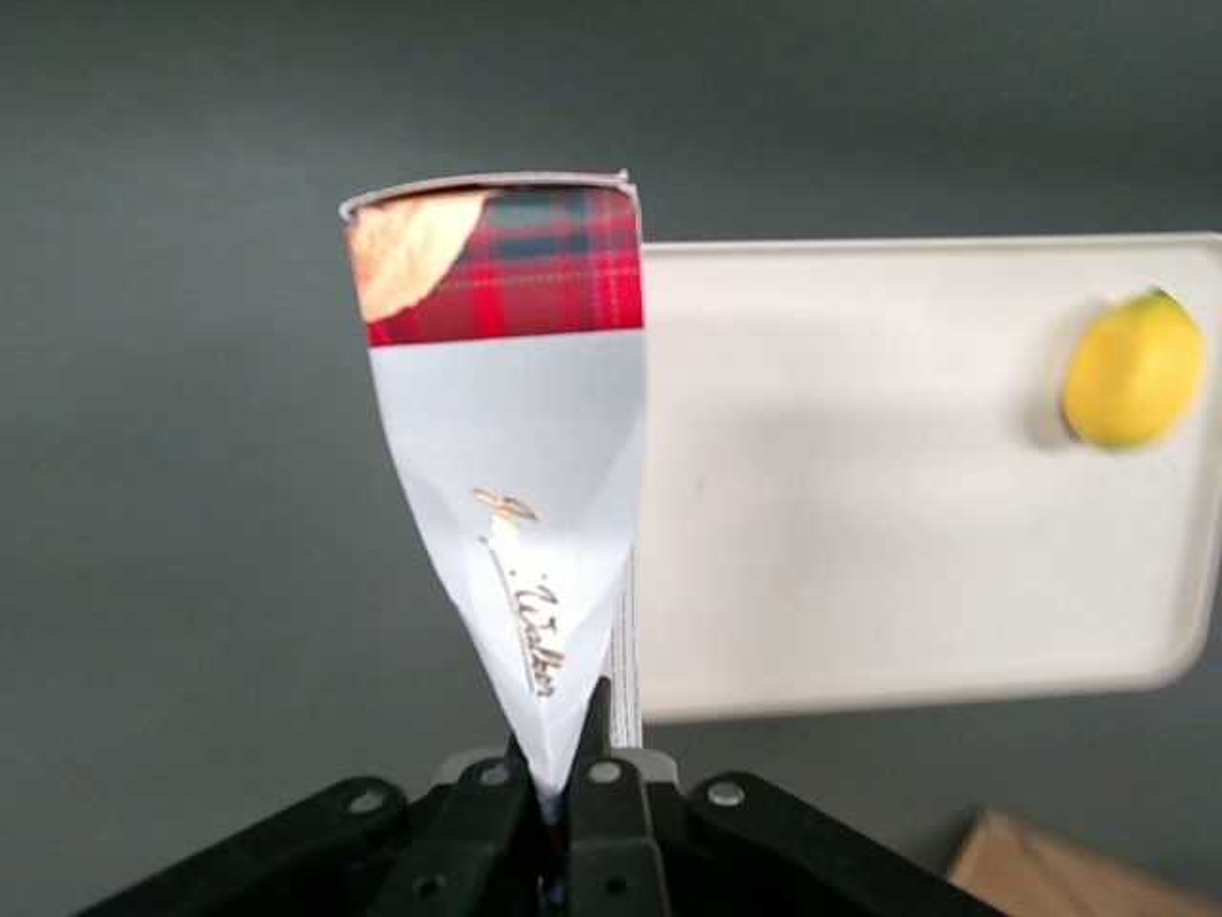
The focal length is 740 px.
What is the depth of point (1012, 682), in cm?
46.2
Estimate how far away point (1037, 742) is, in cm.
47.4
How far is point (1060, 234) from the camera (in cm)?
40.0
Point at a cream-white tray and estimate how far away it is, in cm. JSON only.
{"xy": [881, 524], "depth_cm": 43.0}
